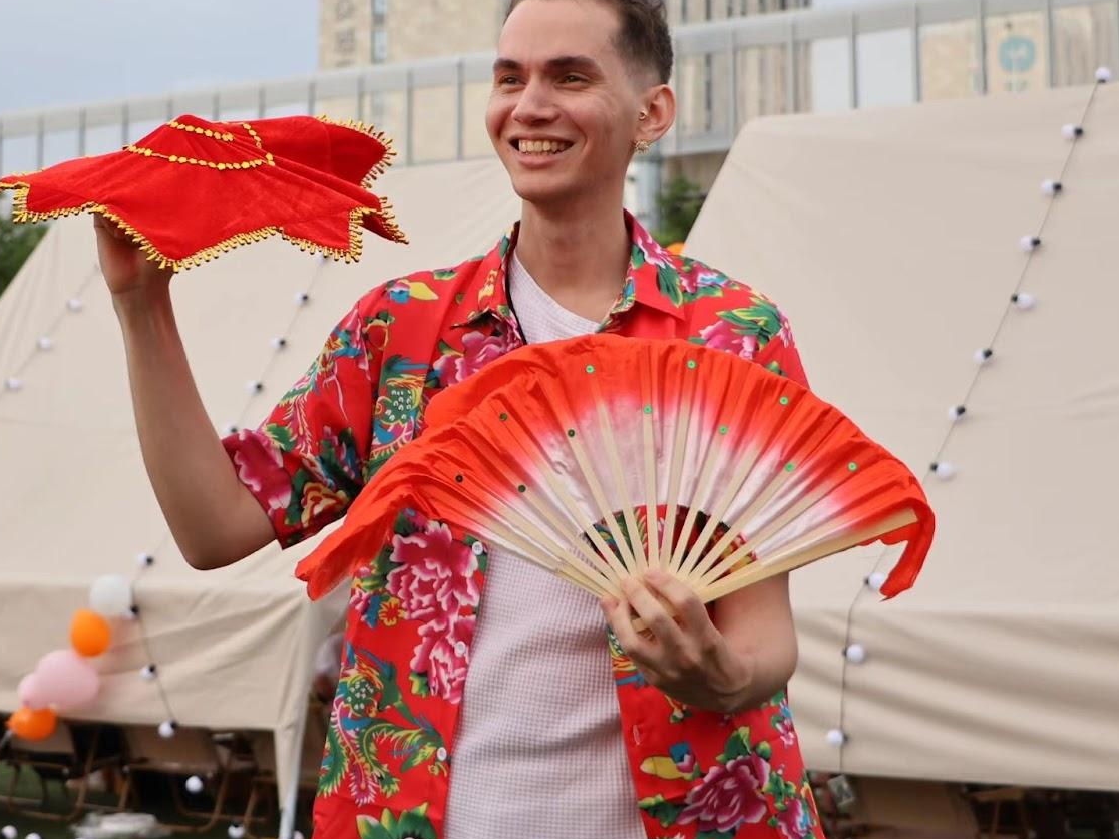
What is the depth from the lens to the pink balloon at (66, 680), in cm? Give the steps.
Edges: (35, 680), (100, 680)
True size across the line of sight ≈ 28.5 cm
Apparent size = 100 − 35 = 65 px
Focal length ≈ 1950 px
Distance = focal length × true size / apparent size = 1950 × 28.5 / 65 = 855.0 cm
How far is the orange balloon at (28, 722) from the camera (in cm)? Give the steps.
Edges: (6, 724), (57, 724)
True size across the line of sight ≈ 22.6 cm
Apparent size = 57 − 6 = 51 px
Distance = focal length × true size / apparent size = 1950 × 22.6 / 51 = 864.1 cm
